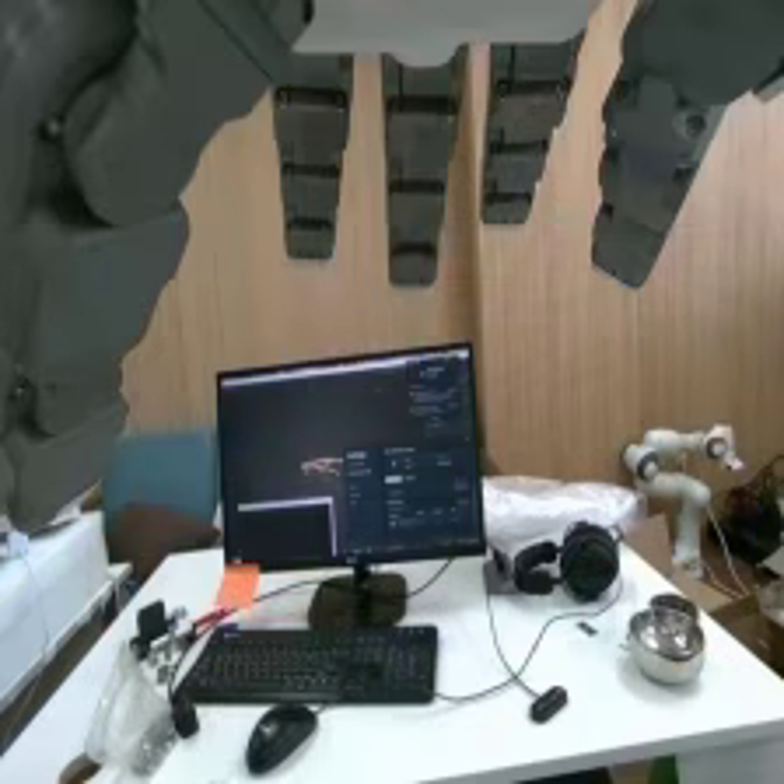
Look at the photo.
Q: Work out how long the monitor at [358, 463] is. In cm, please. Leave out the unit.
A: 53.9
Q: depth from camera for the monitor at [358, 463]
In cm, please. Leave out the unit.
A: 98.9
